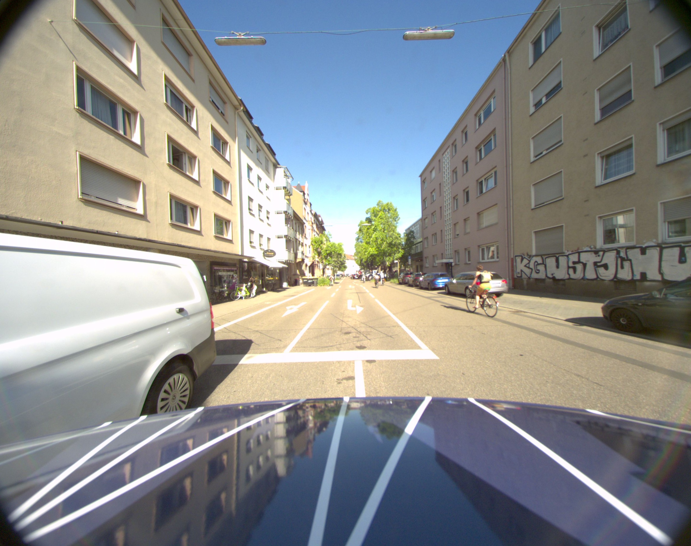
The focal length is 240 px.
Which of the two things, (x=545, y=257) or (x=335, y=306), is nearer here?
(x=335, y=306)

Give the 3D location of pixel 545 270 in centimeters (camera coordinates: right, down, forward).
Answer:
(1121, -28, 1367)

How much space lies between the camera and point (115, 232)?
8645 mm

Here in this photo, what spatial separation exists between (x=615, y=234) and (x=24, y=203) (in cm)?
2062

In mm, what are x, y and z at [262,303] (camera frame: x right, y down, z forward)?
(-5445, 1775, 15717)

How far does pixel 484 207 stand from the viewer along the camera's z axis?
19.3m

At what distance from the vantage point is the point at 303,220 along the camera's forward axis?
41.7 meters

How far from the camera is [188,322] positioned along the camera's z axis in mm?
2889

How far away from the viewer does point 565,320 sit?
7.68 m

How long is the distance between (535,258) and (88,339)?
1803 centimetres

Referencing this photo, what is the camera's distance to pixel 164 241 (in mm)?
10935

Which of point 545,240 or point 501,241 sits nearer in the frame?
point 545,240

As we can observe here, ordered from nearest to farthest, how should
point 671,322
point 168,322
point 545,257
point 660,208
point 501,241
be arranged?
point 168,322 → point 671,322 → point 660,208 → point 545,257 → point 501,241

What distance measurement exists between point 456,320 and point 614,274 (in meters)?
7.69

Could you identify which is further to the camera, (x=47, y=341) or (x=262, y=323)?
(x=262, y=323)

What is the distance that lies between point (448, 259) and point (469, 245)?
369 centimetres

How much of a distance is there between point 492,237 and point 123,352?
2113cm

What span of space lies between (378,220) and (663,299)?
4161 centimetres

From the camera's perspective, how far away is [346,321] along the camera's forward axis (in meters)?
8.40

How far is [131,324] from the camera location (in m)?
2.16

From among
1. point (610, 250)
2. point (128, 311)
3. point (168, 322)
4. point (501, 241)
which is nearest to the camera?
point (128, 311)

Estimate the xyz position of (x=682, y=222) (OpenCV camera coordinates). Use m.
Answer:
(11.20, -1.78, 8.10)

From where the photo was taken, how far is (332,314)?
9956mm
